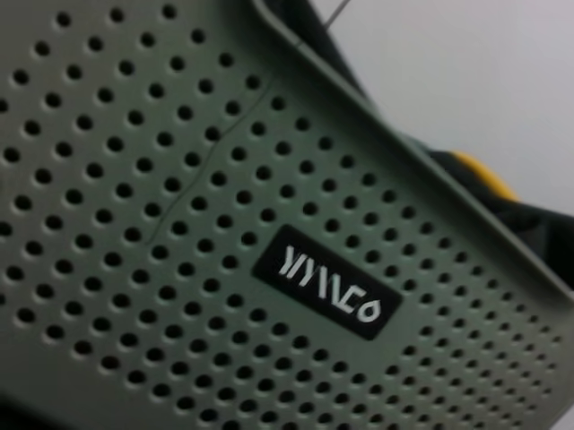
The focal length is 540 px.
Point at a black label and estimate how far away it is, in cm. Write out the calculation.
Pixel: (298, 266)
Opposite edges: (312, 308), (343, 259)
Size in the image = √((343 - 312)² + (308 - 259)²) = 58 px
True size ≈ 2.0 cm
Depth = focal length · true size / size in the image = 540 · 2.0 / 58 = 18.6 cm
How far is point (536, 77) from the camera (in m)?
0.477
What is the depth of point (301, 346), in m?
0.190
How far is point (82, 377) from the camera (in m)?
0.172
